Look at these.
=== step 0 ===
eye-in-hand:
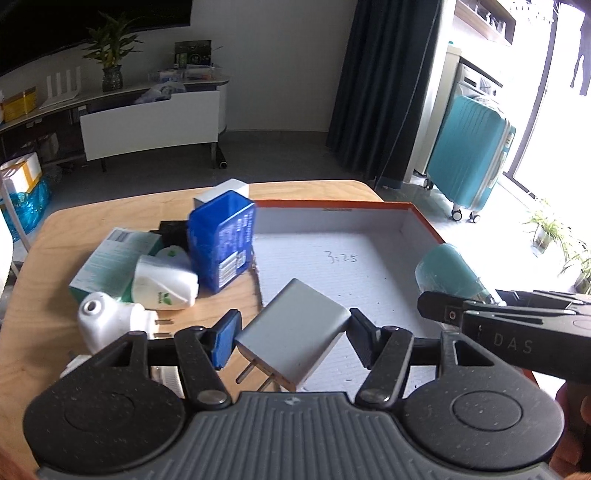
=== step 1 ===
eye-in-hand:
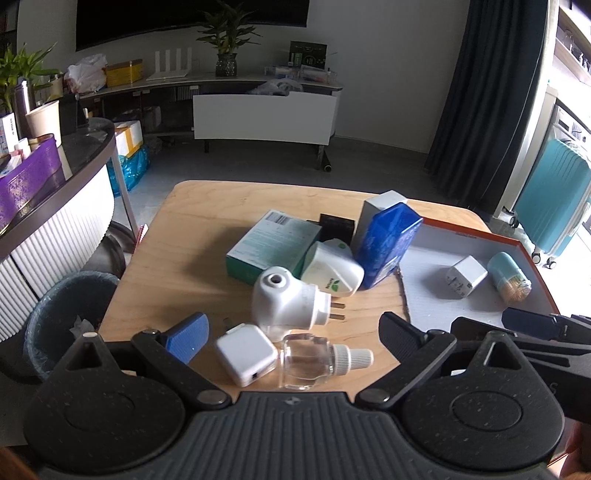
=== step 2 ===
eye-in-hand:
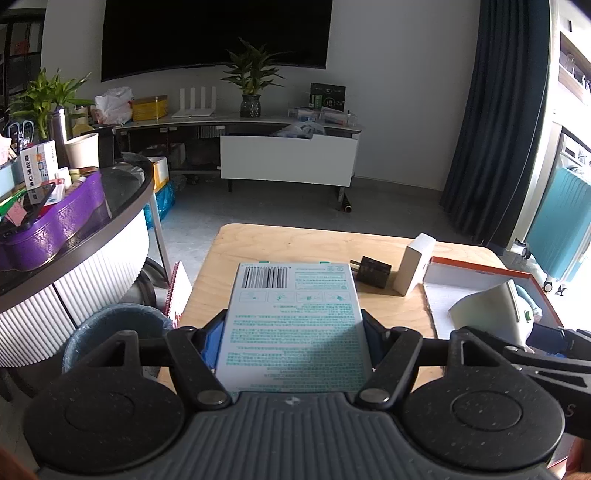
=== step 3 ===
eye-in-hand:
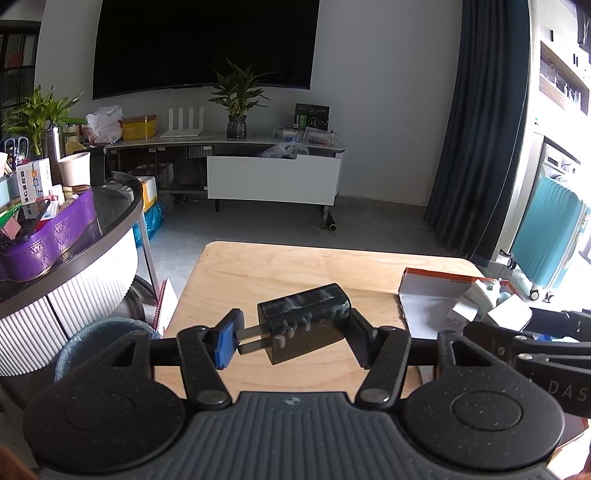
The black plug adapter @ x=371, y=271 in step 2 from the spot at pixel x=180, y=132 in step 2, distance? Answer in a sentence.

A string stretched from the black plug adapter @ x=371, y=271 in step 2 to the spot at pixel x=180, y=132 in step 2 would measure 134.4 centimetres.

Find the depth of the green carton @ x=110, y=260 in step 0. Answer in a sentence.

Along the camera's viewing axis, the green carton @ x=110, y=260 in step 0 is 22.8 centimetres out.

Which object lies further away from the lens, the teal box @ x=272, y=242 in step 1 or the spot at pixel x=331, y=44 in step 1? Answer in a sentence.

Out of the teal box @ x=272, y=242 in step 1 and the spot at pixel x=331, y=44 in step 1, the one further from the camera is the spot at pixel x=331, y=44 in step 1.

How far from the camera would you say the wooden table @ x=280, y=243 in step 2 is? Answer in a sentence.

Along the camera's viewing axis, the wooden table @ x=280, y=243 in step 2 is 44.8 centimetres out.

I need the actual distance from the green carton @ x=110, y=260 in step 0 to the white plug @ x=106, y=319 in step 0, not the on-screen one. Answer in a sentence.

Going straight from the green carton @ x=110, y=260 in step 0 to the white plug @ x=106, y=319 in step 0 covers 9.1 centimetres.

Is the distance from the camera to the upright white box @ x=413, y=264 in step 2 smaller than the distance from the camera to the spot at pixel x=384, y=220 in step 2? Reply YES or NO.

YES

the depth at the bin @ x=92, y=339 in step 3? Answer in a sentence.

From the lens, the bin @ x=92, y=339 in step 3 is about 40.8 centimetres away.

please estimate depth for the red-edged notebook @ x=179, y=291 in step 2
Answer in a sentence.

The red-edged notebook @ x=179, y=291 in step 2 sits 63.9 centimetres from the camera.

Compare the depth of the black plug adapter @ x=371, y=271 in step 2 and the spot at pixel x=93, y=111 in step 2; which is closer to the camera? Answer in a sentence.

Between the black plug adapter @ x=371, y=271 in step 2 and the spot at pixel x=93, y=111 in step 2, the one more in the foreground is the black plug adapter @ x=371, y=271 in step 2.

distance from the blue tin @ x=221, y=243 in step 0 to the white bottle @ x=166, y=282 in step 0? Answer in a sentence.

The 3D distance between the blue tin @ x=221, y=243 in step 0 and the white bottle @ x=166, y=282 in step 0 comes to 5.7 centimetres.

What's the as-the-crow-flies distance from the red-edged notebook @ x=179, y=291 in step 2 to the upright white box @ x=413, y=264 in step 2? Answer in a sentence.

From the red-edged notebook @ x=179, y=291 in step 2 to the upright white box @ x=413, y=264 in step 2 it is 54.0 centimetres.

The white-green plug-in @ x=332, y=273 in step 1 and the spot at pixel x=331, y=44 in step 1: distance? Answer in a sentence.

The 3D distance between the white-green plug-in @ x=332, y=273 in step 1 and the spot at pixel x=331, y=44 in step 1 comes to 141.9 centimetres.

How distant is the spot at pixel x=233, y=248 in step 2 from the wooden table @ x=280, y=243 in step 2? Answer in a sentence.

The distance from the wooden table @ x=280, y=243 in step 2 to the spot at pixel x=233, y=248 in step 2 is 7.7 centimetres.

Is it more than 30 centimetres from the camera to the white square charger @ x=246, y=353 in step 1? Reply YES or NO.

NO

